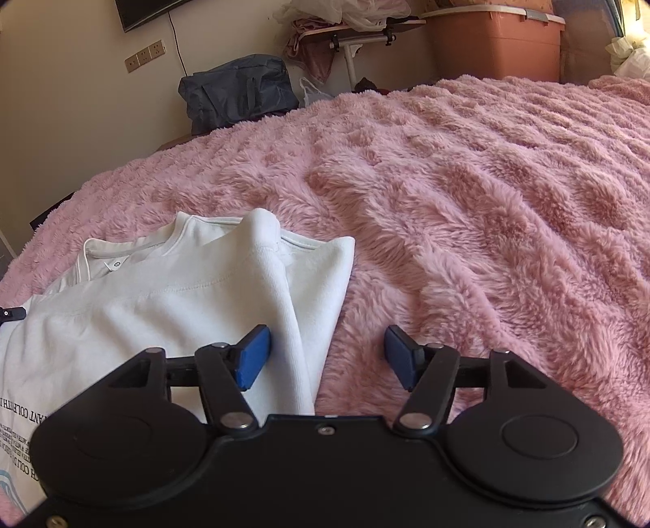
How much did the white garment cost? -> Can't tell from the photo
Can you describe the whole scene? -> A black gripper with blue fingertips is held over a bed covered by a fluffy pink blanket, with a white garment lying on the left. Behind the bed are a dark bag, a small stand piled with things and a reddish storage bin, against a pale wall.
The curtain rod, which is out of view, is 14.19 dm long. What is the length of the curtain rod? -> 14.19 dm
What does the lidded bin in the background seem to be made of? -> Plastic
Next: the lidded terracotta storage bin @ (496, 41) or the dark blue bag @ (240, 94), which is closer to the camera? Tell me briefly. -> the lidded terracotta storage bin
